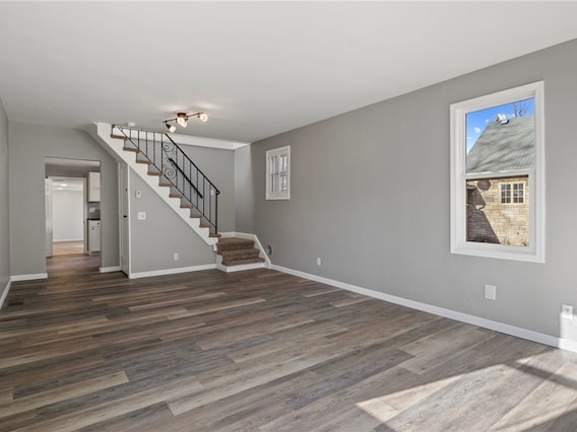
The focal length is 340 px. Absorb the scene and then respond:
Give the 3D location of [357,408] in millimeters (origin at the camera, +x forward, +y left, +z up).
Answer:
(2207, -439, -1241)

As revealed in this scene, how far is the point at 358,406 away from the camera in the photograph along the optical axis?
2229mm

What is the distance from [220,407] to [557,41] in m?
4.05

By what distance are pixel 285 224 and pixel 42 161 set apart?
15.1 ft

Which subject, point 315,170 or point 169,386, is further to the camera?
point 315,170

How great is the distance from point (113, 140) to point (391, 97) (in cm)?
467

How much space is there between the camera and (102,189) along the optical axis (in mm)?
6698

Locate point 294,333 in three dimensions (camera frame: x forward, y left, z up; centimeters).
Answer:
(349, -5, -121)

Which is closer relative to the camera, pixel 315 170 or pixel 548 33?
pixel 548 33

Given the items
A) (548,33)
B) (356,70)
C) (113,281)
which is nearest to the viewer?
(548,33)

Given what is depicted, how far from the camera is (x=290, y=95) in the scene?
4.44 meters

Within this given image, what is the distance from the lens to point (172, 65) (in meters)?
3.44

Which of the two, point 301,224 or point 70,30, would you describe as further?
point 301,224

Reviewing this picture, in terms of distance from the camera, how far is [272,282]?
19.0 feet

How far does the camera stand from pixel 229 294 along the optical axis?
502cm

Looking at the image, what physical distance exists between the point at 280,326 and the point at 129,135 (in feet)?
17.0

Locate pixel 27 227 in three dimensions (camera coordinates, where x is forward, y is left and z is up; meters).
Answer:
(5.84, 4.61, -0.21)

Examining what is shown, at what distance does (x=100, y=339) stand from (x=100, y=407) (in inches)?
50.8

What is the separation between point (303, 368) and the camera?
273 cm

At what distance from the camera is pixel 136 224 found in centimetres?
614

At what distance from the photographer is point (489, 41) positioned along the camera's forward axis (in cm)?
306

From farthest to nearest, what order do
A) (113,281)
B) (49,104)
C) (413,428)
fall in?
(113,281)
(49,104)
(413,428)

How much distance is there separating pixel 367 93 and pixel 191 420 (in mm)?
4011
